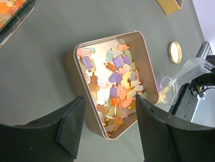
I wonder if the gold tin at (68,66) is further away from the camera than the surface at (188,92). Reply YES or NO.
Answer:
NO.
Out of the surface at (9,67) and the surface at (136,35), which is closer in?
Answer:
The surface at (9,67).
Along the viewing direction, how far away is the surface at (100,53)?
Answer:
Roughly 30 cm.
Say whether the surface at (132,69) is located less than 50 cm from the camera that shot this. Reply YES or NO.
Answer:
YES.
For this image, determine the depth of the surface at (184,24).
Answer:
Roughly 59 cm.
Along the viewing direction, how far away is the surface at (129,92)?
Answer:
Roughly 33 cm.
